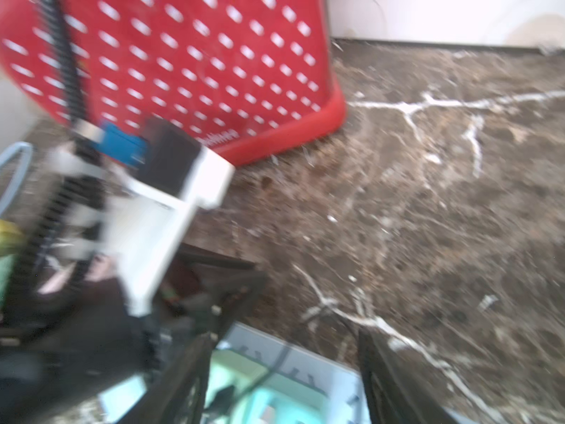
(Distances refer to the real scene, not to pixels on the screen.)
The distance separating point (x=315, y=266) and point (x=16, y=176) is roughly 492 millimetres.
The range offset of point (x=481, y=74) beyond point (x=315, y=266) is 39 millimetres.
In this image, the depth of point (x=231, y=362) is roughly 190 millimetres.
